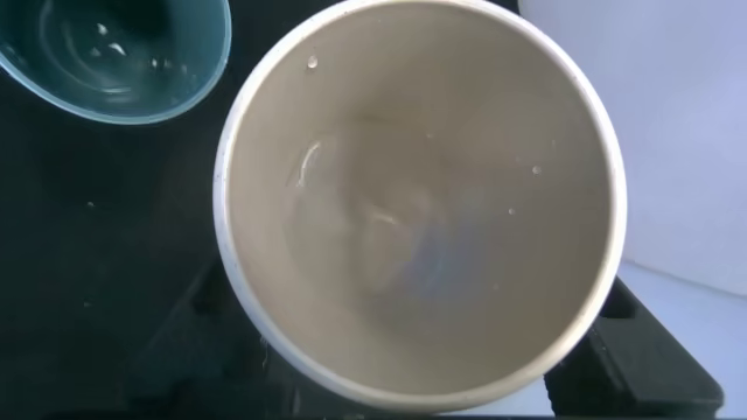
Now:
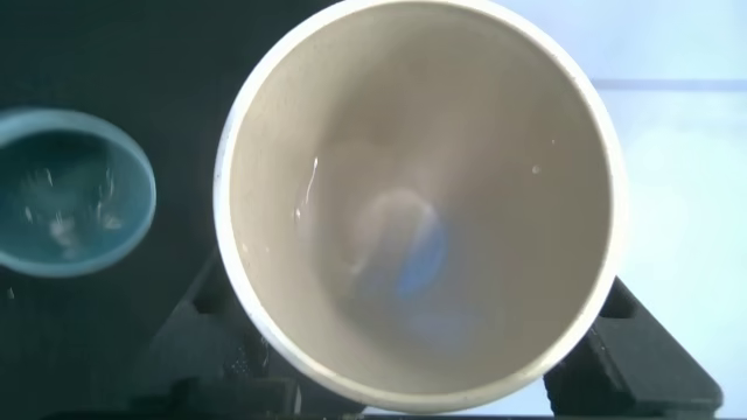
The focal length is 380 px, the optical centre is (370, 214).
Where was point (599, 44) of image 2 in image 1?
out of view
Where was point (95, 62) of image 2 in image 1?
out of view
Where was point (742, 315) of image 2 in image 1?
out of view
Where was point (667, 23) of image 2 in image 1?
out of view
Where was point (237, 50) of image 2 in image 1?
out of view
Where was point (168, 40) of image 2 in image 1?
out of view
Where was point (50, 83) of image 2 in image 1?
out of view
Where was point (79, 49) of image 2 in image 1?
out of view
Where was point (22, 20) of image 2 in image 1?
out of view
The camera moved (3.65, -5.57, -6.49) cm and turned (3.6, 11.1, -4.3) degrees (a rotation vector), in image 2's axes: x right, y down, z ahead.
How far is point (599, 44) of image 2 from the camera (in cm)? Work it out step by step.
In image 1: out of view, so can't triangulate
Estimated depth ≈ 36.4 cm
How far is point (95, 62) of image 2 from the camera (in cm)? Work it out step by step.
In image 1: out of view, so can't triangulate
Estimated depth ≈ 24.3 cm
